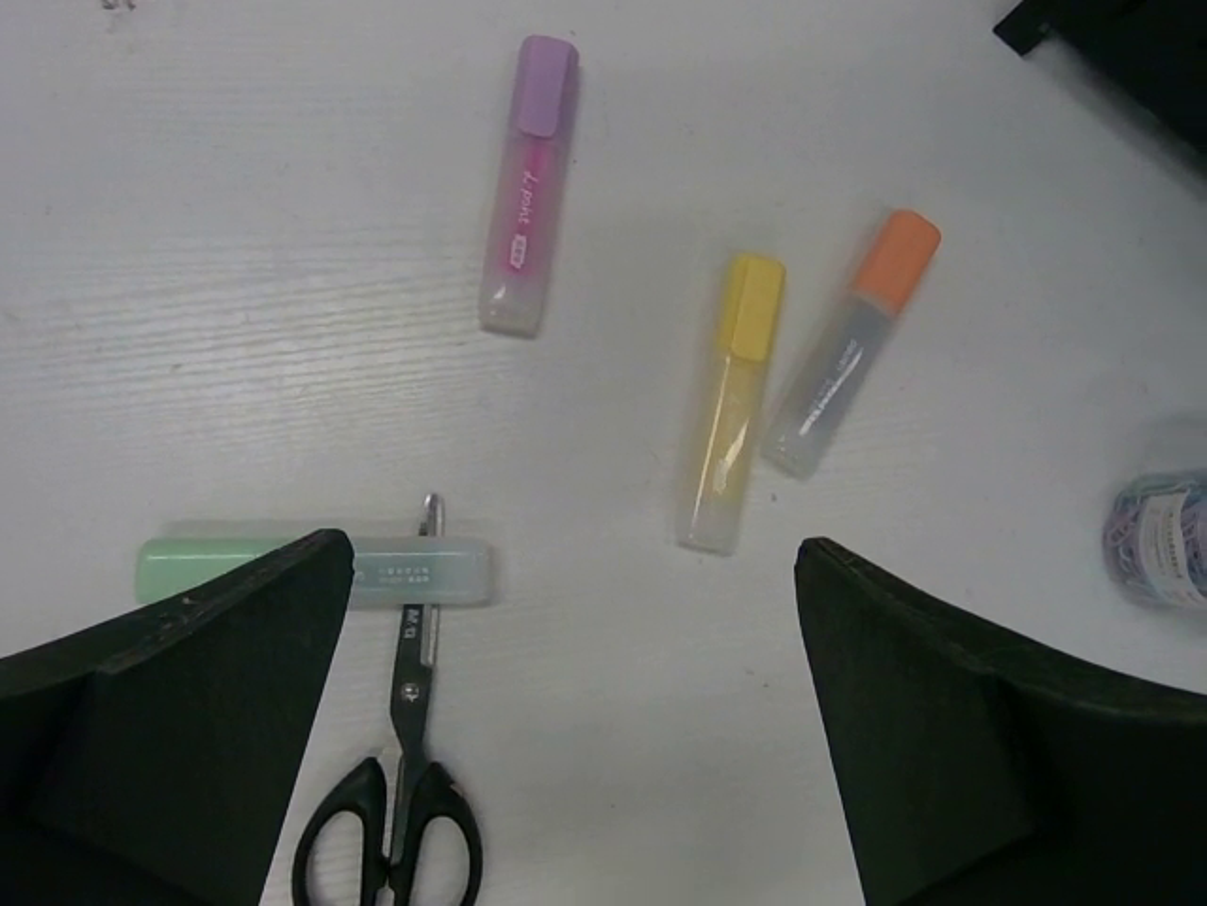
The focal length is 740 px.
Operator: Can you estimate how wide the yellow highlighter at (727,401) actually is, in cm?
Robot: 2.2 centimetres
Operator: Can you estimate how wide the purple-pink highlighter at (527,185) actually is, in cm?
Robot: 2.6 centimetres
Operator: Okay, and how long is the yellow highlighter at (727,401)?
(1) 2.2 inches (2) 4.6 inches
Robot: (2) 4.6 inches
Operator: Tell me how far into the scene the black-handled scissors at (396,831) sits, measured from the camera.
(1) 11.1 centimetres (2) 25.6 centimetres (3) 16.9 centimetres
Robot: (2) 25.6 centimetres
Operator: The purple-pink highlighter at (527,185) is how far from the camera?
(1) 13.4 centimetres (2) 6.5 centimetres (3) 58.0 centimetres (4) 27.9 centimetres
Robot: (4) 27.9 centimetres
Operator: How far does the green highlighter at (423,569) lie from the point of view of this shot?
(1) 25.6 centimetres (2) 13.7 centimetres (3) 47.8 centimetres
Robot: (1) 25.6 centimetres
